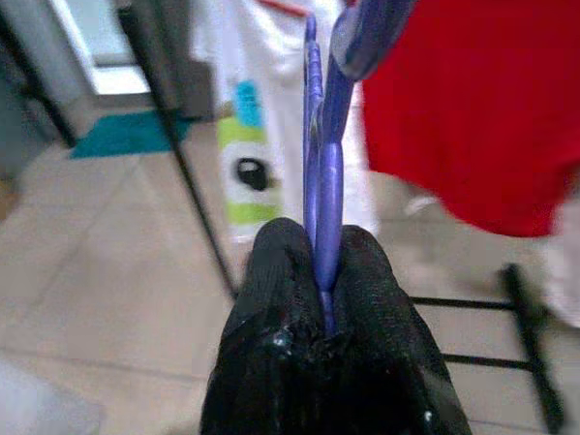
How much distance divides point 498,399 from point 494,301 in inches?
8.94

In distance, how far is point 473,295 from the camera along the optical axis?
3.237 ft

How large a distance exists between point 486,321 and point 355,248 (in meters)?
1.011

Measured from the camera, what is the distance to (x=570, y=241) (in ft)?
1.619

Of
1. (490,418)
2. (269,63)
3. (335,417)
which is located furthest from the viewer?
(490,418)

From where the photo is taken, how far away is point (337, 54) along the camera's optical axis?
0.063m

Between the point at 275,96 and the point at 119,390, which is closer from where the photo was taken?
the point at 275,96

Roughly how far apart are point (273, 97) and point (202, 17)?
182 millimetres

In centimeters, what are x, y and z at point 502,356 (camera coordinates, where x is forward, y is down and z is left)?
(88.8, 31.3, -48.0)

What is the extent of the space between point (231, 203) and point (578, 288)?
0.567 metres

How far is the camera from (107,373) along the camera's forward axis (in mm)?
947

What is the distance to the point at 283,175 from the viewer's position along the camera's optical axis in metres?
0.604

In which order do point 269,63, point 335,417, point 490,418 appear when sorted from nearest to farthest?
point 335,417
point 269,63
point 490,418

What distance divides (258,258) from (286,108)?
449 millimetres

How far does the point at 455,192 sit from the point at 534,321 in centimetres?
55.1

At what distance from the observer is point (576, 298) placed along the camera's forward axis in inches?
19.66

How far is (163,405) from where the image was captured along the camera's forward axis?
0.886 metres

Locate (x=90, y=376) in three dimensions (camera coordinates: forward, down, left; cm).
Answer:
(94.6, 38.8, 48.8)

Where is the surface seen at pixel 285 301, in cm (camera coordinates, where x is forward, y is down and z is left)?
(6.3, 1.3, 0.1)

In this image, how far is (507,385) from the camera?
2.783 feet

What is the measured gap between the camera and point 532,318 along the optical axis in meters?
0.915

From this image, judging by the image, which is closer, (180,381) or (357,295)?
(357,295)

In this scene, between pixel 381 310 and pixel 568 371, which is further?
pixel 568 371
